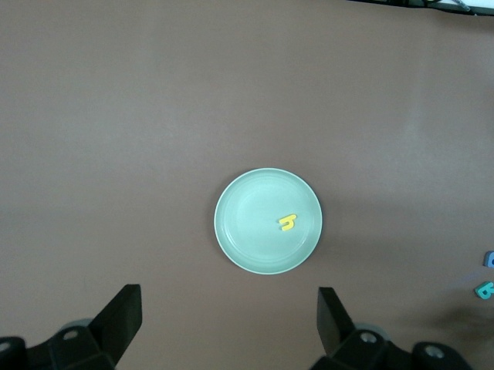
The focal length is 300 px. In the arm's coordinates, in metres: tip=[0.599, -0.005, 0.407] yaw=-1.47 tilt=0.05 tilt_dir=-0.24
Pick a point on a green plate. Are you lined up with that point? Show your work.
Green plate: at (268, 215)
Going straight down, the gripper lands at: (240, 213)
Gap right in the picture: about 0.053 m
Gap up in the picture: about -0.005 m
Picture right, in the arm's axes = (cos(yaw), sin(yaw)) = (cos(-1.47), sin(-1.47)) = (0.101, -0.995)
Picture up, in the arm's axes = (-sin(yaw), cos(yaw)) = (0.995, 0.101)
Move = gap right * picture right + gap up * picture up = 0.053 * (0.101, -0.995) + (-0.005) * (0.995, 0.101) = (0.000, -0.053) m
Goal = tip + move = (0.599, -0.005) + (0.000, -0.053) = (0.599, -0.058) m
Distance to move = sqrt(0.000^2 + (-0.053)^2) = 0.053 m
Lined up (within 0.02 m)? 0.053 >= 0.02, so no
